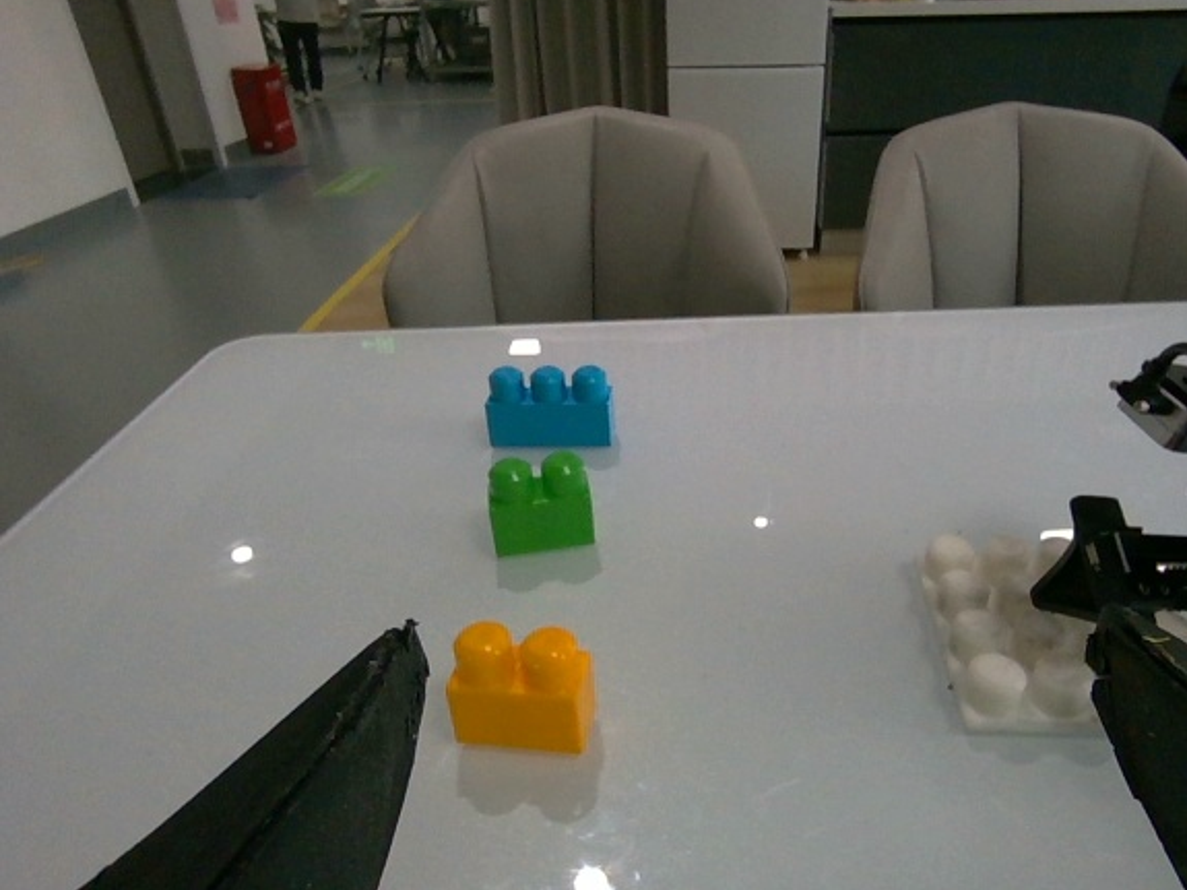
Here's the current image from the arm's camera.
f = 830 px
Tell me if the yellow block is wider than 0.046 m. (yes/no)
Yes.

